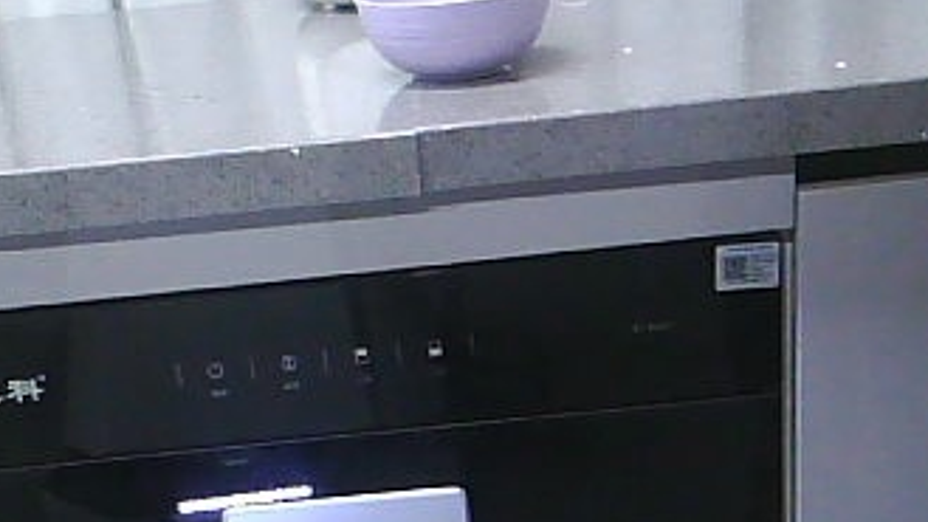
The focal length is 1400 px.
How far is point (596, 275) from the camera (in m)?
0.881
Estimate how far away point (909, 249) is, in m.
0.873
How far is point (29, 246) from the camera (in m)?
0.861
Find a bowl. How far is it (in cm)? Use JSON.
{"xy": [455, 21], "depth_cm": 89.4}
